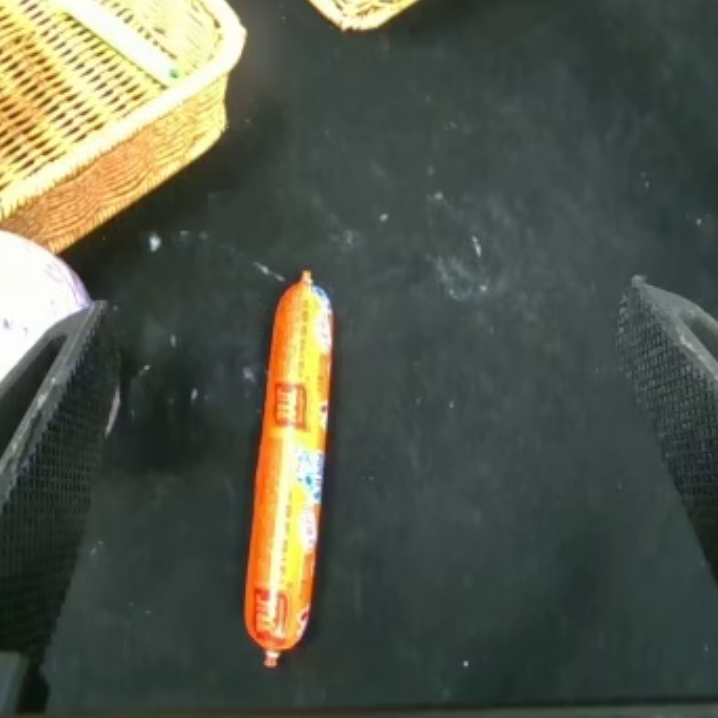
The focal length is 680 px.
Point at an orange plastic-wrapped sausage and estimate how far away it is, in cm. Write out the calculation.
Pixel: (280, 569)
Edges: (271, 666), (309, 273)
Span in pixels = √((309 − 271)² + (666 − 273)²) = 395 px
Real span ≈ 17.7 cm
Depth = focal length × real span / span in pixels = 680 × 17.7 / 395 = 30.5 cm
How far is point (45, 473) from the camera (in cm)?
9.5
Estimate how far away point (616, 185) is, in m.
0.42
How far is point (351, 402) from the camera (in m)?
0.34
